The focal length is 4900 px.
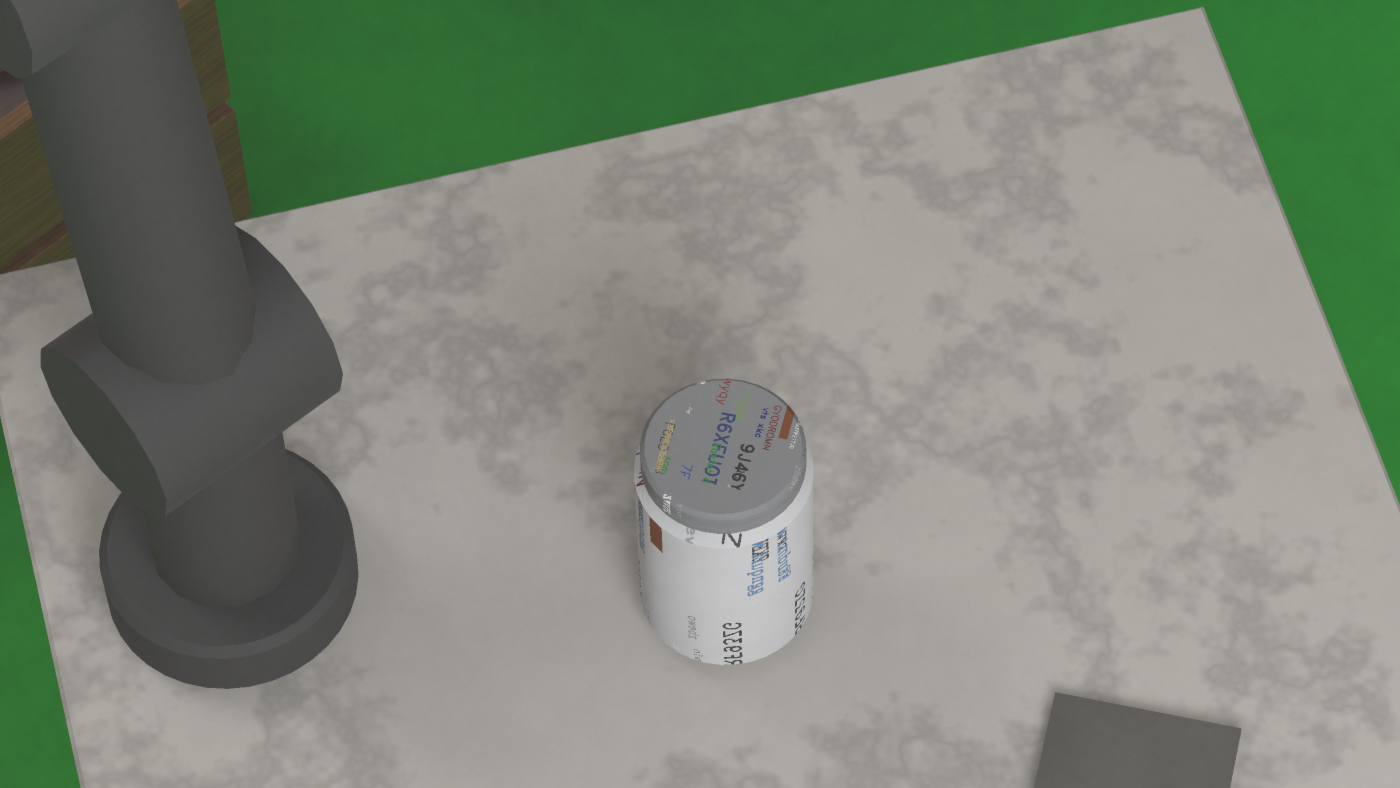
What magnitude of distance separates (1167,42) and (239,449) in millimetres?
555

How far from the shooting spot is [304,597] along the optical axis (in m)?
2.142

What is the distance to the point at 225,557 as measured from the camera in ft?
6.907

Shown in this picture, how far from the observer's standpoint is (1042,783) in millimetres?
2121

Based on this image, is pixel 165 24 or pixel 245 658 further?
pixel 245 658

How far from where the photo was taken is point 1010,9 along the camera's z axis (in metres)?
3.244

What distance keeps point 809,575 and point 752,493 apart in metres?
0.093

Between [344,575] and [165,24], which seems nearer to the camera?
[165,24]

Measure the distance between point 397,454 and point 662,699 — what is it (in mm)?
176

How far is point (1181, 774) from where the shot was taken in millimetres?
2122

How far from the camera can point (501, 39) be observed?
3.239 meters

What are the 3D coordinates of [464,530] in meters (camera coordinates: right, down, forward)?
(-0.106, 0.061, 2.200)

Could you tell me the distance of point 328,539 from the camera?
7.079 feet

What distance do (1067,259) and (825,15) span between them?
3.262 feet

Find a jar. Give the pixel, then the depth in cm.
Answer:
(725, 521), 205.6 cm

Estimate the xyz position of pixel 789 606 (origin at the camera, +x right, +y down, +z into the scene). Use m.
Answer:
(0.039, 0.093, 2.133)

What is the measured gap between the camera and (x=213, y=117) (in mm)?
3055
